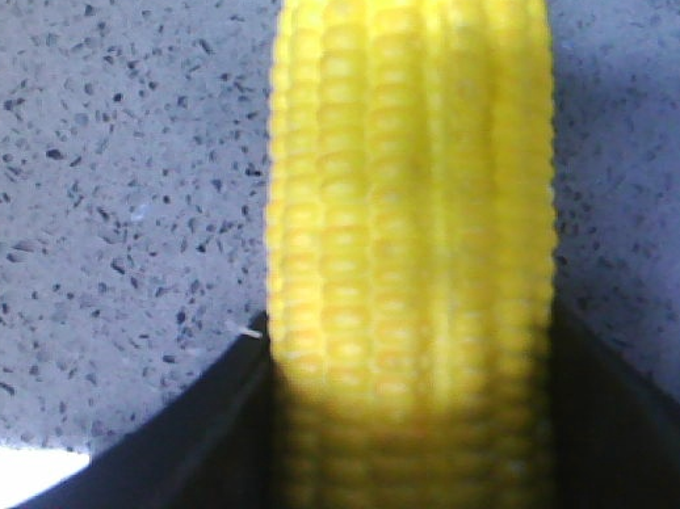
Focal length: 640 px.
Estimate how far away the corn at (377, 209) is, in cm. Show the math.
True size ~ 4.6 cm
Opposite edges: (267, 209), (553, 209)
Apparent size = 553 - 267 = 286 px
Depth = focal length * true size / apparent size = 640 * 4.6 / 286 = 10.3 cm
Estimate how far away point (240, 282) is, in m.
0.136
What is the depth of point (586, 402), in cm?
8.9
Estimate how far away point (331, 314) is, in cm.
9.4
